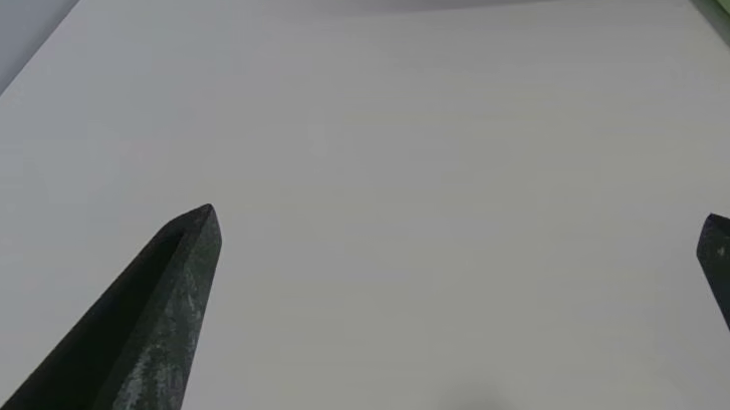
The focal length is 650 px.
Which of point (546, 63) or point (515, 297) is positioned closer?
point (515, 297)

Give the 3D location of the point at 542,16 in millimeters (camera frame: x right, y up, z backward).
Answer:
(108, 113, -391)

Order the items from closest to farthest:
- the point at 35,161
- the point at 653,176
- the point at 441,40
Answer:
the point at 653,176, the point at 35,161, the point at 441,40

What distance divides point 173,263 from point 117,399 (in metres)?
0.030

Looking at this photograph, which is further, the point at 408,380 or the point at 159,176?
the point at 159,176

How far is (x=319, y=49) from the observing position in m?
0.395

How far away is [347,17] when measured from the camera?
0.425 m

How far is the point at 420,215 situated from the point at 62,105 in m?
0.235

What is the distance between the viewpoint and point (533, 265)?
0.238 m

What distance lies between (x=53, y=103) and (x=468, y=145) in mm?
246

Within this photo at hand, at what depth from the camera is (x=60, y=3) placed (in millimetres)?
500

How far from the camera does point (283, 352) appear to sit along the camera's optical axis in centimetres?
22.4

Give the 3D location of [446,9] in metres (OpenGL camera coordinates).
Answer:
(0.052, 0.123, -0.416)

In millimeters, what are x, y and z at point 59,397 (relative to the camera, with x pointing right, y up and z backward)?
(-37, -24, -80)

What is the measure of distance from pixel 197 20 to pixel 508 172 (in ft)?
0.883

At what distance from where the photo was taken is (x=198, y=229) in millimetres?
116

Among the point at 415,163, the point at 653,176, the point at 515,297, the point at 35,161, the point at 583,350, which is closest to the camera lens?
the point at 583,350

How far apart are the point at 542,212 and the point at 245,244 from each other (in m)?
0.122

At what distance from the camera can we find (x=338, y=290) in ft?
0.796

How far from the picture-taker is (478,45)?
0.373 m

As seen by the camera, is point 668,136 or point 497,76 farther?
point 497,76

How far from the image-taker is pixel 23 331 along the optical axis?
24.9 cm

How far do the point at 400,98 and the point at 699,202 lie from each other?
15.6cm
